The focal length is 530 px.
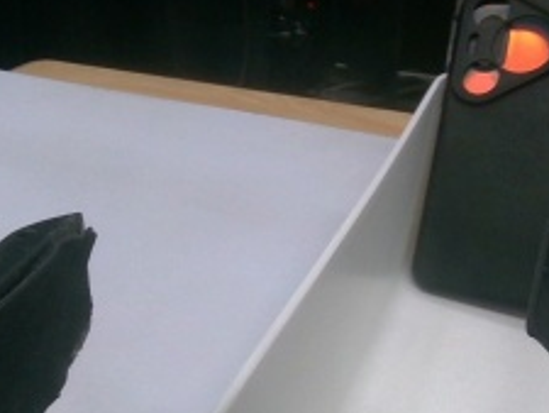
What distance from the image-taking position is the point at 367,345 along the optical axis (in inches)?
9.89

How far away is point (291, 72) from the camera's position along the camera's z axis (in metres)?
1.908

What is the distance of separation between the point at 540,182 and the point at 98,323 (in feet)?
0.770

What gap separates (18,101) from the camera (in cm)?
54.3

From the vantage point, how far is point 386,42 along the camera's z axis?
1762 millimetres

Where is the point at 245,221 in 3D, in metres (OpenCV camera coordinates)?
(-0.020, 0.010, 0.351)

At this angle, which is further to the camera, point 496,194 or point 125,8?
point 125,8

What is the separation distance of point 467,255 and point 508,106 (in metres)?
0.078

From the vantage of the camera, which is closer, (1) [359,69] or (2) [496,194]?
(2) [496,194]

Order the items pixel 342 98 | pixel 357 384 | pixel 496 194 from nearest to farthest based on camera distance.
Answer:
pixel 357 384, pixel 496 194, pixel 342 98

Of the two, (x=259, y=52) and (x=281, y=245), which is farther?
(x=259, y=52)

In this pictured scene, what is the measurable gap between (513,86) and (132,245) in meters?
0.234

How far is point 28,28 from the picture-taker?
4.992 ft

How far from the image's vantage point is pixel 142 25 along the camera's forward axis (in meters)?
1.596

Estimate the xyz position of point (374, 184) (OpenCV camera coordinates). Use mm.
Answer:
(38, -8, 203)

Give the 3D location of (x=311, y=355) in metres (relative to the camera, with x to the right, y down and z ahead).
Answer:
(0.012, 0.049, 0.175)

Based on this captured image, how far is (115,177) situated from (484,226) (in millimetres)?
266

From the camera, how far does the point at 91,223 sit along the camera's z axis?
354mm

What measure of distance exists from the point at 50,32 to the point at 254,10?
2.004 ft

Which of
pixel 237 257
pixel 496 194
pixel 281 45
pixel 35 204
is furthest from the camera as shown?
pixel 281 45

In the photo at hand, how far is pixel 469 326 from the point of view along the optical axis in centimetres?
26.6

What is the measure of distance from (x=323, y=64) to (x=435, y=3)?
510 mm

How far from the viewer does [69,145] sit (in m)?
0.453
